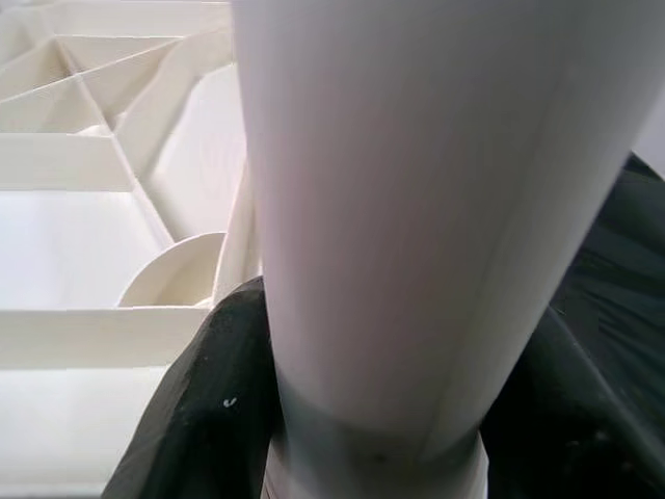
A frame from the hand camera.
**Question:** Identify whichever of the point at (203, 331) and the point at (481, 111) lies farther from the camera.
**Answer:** point at (203, 331)

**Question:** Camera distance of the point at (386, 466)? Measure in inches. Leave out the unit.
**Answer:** 2.4

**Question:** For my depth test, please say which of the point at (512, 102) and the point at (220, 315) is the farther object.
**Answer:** point at (220, 315)

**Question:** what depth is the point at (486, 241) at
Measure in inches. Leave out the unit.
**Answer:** 2.0

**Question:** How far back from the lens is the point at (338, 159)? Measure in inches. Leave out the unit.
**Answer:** 2.0

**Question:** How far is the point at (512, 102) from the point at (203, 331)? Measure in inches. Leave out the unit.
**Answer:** 2.1

